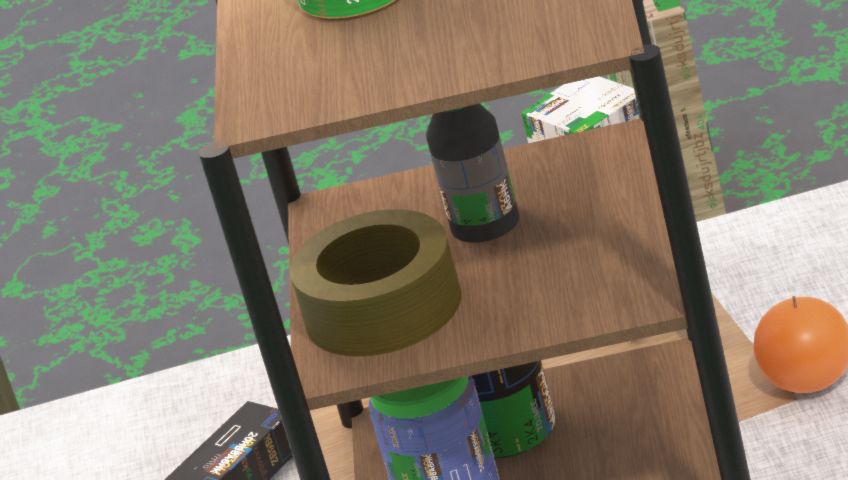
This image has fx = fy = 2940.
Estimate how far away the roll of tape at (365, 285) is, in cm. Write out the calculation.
Actual span: about 11.2 cm
Opposite edges: (299, 304), (452, 261)
Span in the image = sqrt((452 - 299)^2 + (304 - 261)^2) = 159 px
Depth = focal length * actual span / span in the image = 2940 * 11.2 / 159 = 207.1 cm
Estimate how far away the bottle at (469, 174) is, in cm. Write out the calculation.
Actual span: about 5.1 cm
Opposite edges: (438, 182), (506, 165)
Span in the image = sqrt((506 - 438)^2 + (182 - 165)^2) = 70 px
Depth = focal length * actual span / span in the image = 2940 * 5.1 / 70 = 214.2 cm
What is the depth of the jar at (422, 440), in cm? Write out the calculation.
Actual span: about 7.8 cm
Opposite edges: (381, 449), (485, 427)
Span in the image = sqrt((485 - 381)^2 + (449 - 427)^2) = 106 px
Depth = focal length * actual span / span in the image = 2940 * 7.8 / 106 = 216.3 cm
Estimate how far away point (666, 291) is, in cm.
204.6
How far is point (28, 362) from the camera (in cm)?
427.8
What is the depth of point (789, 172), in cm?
424.4
